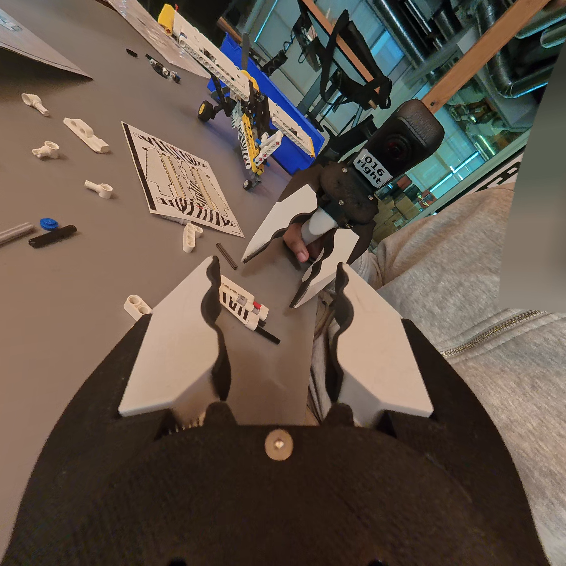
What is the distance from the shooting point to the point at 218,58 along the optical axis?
32.9cm

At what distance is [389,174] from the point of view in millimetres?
229

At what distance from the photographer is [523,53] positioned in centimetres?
262.9

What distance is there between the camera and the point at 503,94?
2.946 metres

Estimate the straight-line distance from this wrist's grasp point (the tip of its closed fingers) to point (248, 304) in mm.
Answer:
69

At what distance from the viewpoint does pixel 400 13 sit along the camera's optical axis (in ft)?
13.417

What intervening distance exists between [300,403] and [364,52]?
1.900 m

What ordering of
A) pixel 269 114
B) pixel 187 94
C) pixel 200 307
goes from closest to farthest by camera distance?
pixel 200 307, pixel 269 114, pixel 187 94

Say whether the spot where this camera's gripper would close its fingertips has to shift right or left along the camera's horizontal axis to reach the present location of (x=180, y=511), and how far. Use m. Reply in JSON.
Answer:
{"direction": "left", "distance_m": 0.018}

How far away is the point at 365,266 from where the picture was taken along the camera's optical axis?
0.387m

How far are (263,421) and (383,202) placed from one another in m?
5.516

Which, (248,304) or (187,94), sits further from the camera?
(187,94)

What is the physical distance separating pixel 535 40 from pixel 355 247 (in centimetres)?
424.4

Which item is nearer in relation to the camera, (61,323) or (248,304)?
(61,323)

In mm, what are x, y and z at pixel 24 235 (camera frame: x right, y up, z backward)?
(-142, 26, -131)

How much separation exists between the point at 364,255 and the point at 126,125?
0.353m

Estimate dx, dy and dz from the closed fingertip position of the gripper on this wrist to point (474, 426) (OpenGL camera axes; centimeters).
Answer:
(4.6, -4.9, 9.5)

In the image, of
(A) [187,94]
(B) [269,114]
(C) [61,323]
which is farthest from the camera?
(A) [187,94]

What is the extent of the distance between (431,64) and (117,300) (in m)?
5.696

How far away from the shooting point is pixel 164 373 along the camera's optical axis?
6.9cm

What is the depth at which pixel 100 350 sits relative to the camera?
4.82 inches

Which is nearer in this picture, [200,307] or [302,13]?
[200,307]

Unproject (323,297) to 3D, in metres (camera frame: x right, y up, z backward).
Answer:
(0.058, -0.021, -0.341)

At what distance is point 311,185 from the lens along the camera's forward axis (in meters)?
0.236

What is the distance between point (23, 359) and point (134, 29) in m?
0.674

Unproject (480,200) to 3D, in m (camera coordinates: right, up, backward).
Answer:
(0.259, 0.109, -0.312)

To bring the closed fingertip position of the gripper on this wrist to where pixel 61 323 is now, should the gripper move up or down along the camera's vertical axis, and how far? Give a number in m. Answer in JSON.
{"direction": "down", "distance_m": 0.035}
